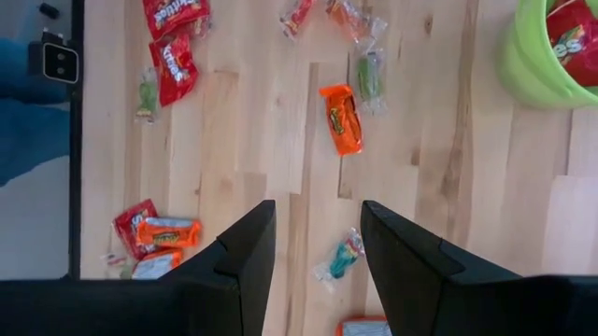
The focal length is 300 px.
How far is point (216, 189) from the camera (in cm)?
38.8
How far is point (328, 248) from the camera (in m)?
0.362
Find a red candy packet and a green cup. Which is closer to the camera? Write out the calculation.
Red candy packet: pixel (171, 51), depth: about 37.0 cm
Green cup: pixel (534, 76), depth: about 23.0 cm
Comparison: 23.0 < 37.0
Answer: green cup
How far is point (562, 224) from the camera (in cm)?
31.2
